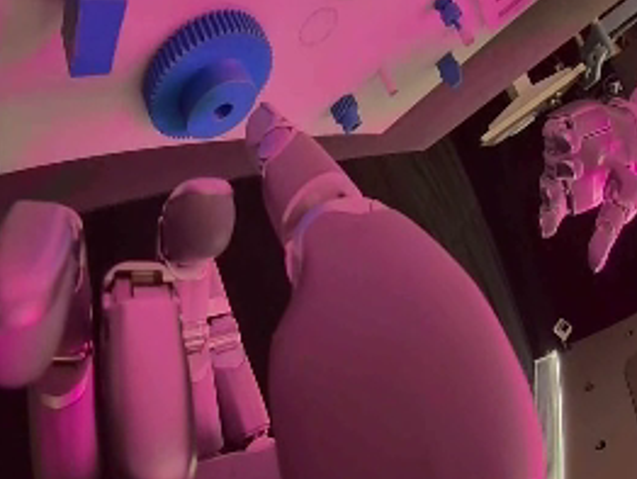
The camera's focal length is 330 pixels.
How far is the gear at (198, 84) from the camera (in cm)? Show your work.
Real size ≈ 5.6 cm
Edges: (155, 128), (258, 25)
Size in the image = √((258 − 155)² + (128 − 25)²) = 146 px
Depth = focal length × real size / size in the image = 330 × 5.6 / 146 = 12.7 cm
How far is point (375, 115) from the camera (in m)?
0.32
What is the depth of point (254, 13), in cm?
12.6
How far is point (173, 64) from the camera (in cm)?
11.1
